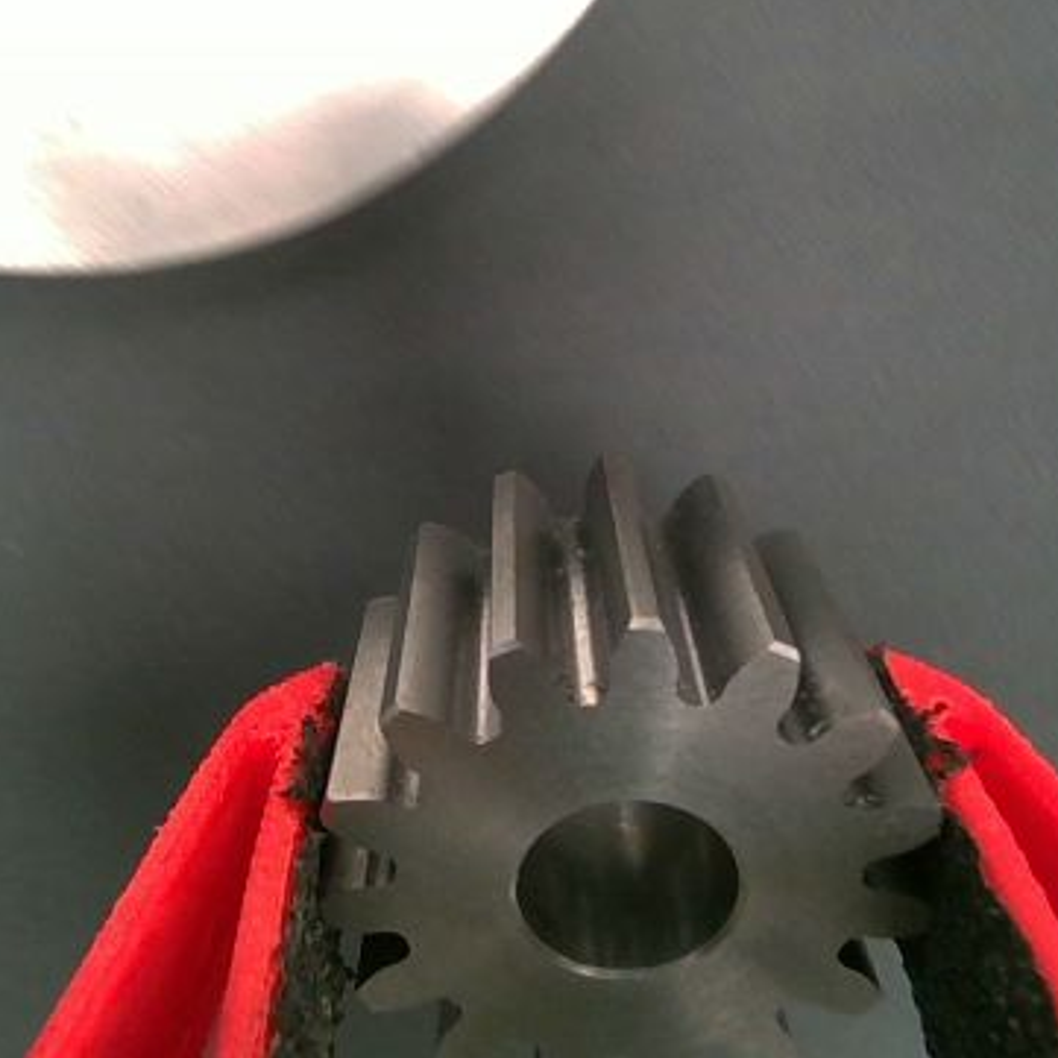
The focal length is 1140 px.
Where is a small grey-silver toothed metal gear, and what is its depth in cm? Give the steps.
Position in the image: (625, 778)
Opposite edges: (340, 731), (925, 838)
Apparent span = √((925 − 340)² + (838 − 731)²) = 595 px
Physical span ≈ 4.0 cm
Depth = focal length × physical span / apparent span = 1140 × 4.0 / 595 = 7.7 cm
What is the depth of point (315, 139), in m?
0.11
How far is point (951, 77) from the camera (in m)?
0.12
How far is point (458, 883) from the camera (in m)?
0.08
